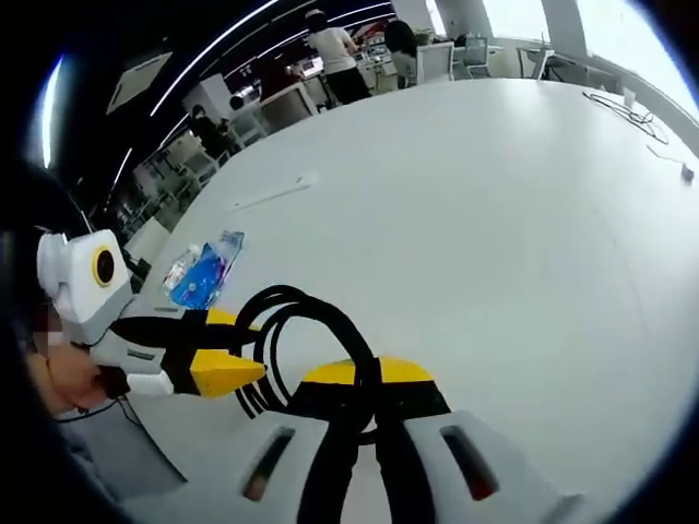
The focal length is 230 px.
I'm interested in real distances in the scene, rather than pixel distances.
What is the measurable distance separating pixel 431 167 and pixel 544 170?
18.7 centimetres

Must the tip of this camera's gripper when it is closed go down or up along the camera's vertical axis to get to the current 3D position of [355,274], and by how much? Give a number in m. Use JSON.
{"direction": "up", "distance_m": 0.032}

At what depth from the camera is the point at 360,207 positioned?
0.331 metres

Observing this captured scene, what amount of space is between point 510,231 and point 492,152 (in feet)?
0.596

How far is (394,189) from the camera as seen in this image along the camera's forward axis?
1.088ft

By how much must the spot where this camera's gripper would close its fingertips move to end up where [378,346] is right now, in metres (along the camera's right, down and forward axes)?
(0.003, 0.029, 0.071)

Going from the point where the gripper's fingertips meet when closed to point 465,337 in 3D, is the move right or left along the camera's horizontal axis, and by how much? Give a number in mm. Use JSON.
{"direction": "right", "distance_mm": 78}

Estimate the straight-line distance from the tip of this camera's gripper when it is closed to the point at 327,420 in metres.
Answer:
0.074

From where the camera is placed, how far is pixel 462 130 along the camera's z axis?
1.265 ft

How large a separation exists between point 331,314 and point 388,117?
593mm

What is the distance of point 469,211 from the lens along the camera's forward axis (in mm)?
258

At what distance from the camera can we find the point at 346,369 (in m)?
0.094

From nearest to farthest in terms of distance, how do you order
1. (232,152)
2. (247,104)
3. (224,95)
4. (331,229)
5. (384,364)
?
(384,364) → (331,229) → (247,104) → (232,152) → (224,95)

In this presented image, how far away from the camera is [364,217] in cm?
31.5

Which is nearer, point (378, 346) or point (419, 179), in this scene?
point (378, 346)

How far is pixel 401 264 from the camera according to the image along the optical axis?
0.247 metres

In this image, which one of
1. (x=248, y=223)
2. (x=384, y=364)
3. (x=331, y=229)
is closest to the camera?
(x=384, y=364)

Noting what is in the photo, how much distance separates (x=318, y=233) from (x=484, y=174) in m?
0.260

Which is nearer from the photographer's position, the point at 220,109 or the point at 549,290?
the point at 549,290

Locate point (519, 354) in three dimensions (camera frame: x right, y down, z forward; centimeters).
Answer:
(13.1, 8.4, 14.6)

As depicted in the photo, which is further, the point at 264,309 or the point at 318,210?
the point at 318,210

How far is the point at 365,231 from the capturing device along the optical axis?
0.974 feet

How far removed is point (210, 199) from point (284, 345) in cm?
73.6

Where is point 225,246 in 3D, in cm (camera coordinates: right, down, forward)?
(-26.4, -1.6, 38.8)

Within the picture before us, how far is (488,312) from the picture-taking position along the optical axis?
180 millimetres

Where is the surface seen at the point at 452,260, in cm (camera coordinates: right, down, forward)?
(9.4, 0.6, 22.7)

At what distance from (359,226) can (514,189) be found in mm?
222
